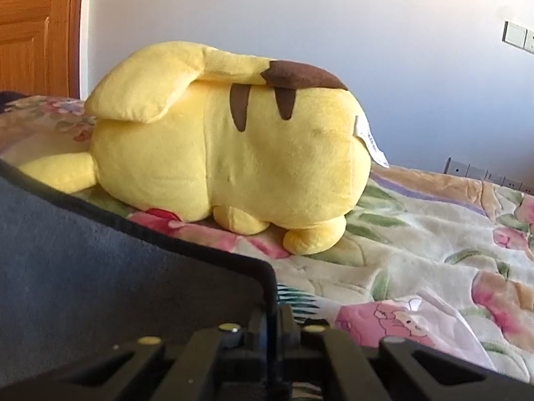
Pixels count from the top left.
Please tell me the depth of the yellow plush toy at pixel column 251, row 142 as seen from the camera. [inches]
16.2 inches
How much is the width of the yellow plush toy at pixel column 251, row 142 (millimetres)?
212 millimetres
